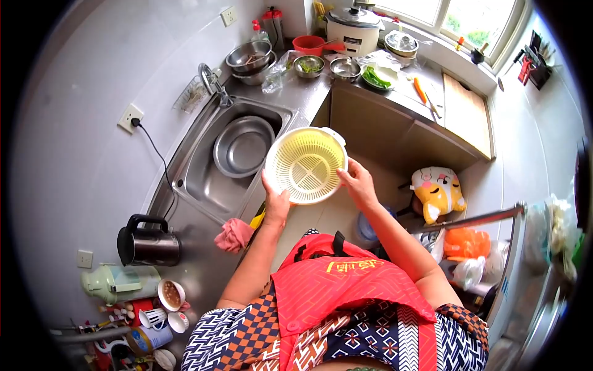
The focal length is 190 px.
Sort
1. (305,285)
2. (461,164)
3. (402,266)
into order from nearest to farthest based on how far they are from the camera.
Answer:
1. (305,285)
2. (402,266)
3. (461,164)

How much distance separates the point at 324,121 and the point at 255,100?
523mm

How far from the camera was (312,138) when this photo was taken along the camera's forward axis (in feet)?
1.784

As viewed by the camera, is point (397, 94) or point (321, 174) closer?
point (321, 174)

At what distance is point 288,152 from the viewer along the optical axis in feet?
1.826

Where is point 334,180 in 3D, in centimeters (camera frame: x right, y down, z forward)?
(9.3, -1.1, 53.0)

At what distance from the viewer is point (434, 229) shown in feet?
2.415

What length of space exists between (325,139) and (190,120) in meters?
0.644

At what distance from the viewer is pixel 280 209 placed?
41.7cm

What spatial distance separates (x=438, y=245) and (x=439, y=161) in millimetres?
797

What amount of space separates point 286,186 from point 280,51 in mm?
826

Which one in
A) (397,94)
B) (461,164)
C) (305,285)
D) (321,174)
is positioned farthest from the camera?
(461,164)

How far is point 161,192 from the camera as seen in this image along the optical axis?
725 millimetres

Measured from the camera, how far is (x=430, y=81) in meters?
0.798

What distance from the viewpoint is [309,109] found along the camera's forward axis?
781mm

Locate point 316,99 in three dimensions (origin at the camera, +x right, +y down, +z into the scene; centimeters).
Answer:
(6.8, -38.8, 79.9)

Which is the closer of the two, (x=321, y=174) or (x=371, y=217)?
(x=371, y=217)

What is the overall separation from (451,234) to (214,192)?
1.094 m

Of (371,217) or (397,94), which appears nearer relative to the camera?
(371,217)

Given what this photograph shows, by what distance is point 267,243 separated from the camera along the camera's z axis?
1.303ft

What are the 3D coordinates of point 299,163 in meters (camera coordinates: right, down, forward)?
(-0.006, -0.062, 0.560)

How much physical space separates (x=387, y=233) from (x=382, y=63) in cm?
84.7

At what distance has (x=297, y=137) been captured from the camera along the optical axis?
54.0 centimetres
